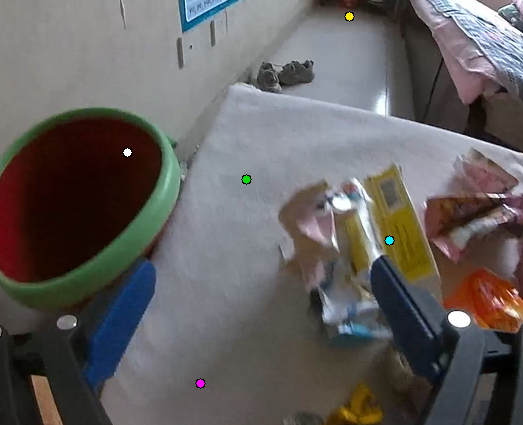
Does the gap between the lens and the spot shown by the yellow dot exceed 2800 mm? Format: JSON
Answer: {"answer": false}
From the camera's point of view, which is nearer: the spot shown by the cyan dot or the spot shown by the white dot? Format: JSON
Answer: {"answer": "spot shown by the cyan dot"}
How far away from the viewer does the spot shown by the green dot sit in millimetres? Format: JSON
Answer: {"answer_mm": 288}
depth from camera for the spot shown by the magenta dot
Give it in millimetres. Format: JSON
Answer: {"answer_mm": 183}
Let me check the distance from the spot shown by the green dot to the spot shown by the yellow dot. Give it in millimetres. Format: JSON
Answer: {"answer_mm": 2227}
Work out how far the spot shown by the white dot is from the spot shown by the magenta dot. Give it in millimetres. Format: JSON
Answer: {"answer_mm": 262}
